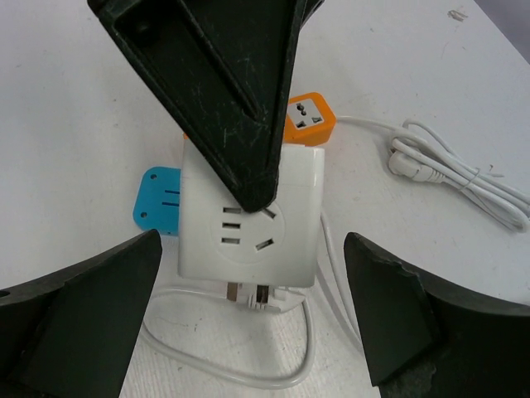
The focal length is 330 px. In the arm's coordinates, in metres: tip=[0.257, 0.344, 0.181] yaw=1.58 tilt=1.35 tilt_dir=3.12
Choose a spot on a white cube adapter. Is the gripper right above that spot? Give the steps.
White cube adapter: at (266, 248)
Spot straight below the gripper: (251, 240)
Gap right in the image ≈ 0.005 m
Gap up in the image ≈ -0.009 m
Image right, in the arm's axes = (cos(yaw), sin(yaw)) = (cos(1.58), sin(1.58)) = (-0.009, 1.000)
Image up, in the arm's axes = (-sin(yaw), cos(yaw)) = (-1.000, -0.009)
Move = gap right × image right + gap up × image up = 0.005 × (-0.009, 1.000) + (-0.009) × (-1.000, -0.009) = (0.009, 0.005) m
New position = tip + move = (0.257, 0.344) + (0.009, 0.005) = (0.266, 0.349) m
Length of the move = √(0.009² + 0.005²) = 0.010 m
Lined up (within 0.02 m)? 0.010 < 0.02, so yes
